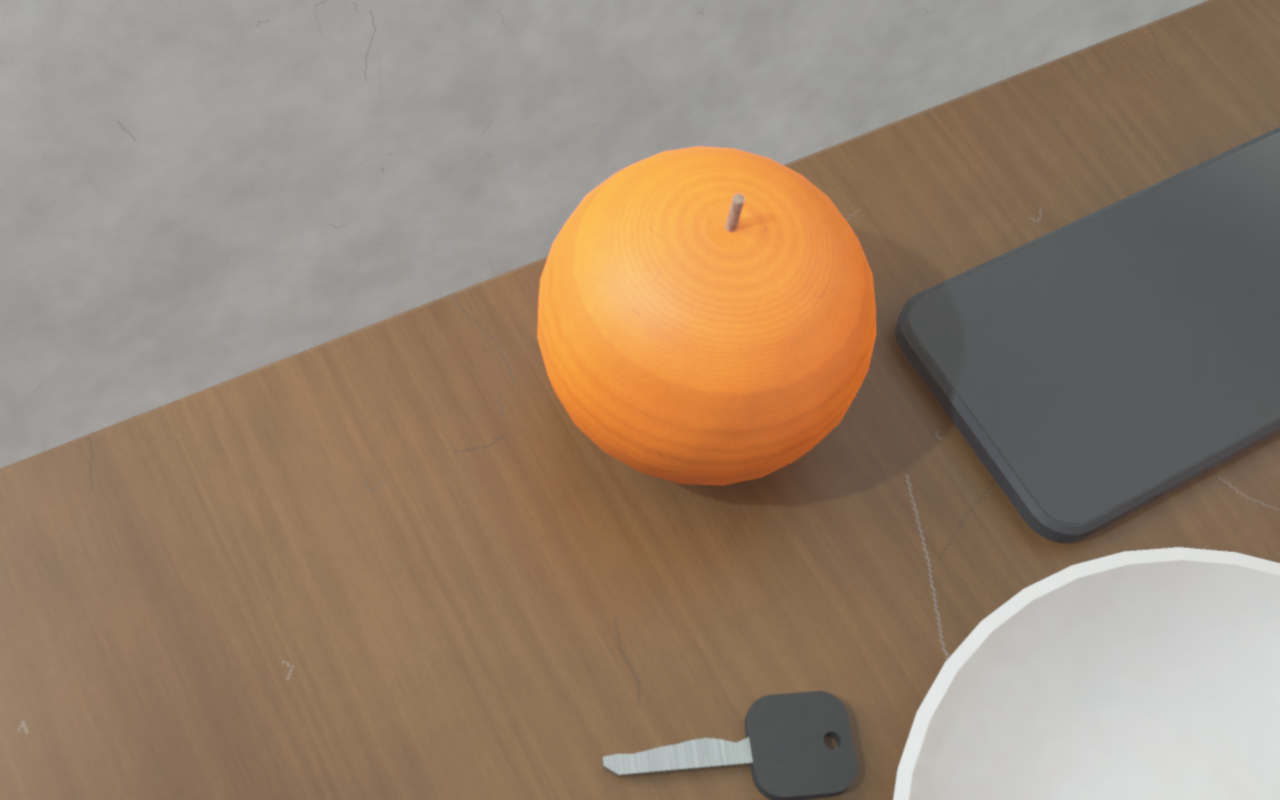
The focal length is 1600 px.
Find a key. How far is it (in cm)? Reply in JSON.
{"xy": [767, 748], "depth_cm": 34.7}
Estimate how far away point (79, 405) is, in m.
0.80
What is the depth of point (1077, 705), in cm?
35.5
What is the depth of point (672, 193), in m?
0.34
